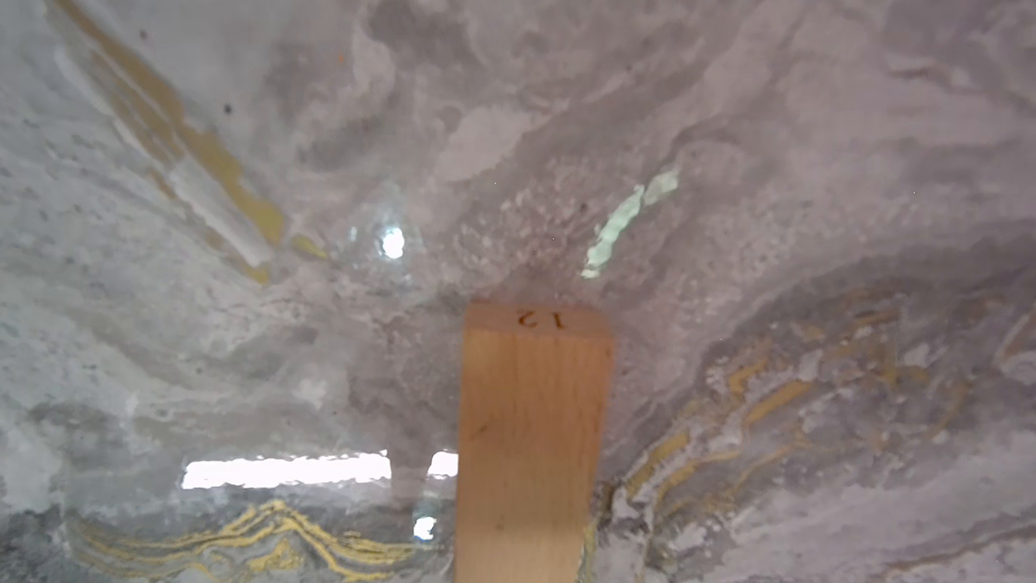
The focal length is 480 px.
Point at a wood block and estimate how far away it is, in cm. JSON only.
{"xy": [534, 352], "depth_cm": 7.7}
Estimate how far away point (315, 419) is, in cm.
9.7
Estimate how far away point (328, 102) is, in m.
0.076
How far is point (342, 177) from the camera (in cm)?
8.0
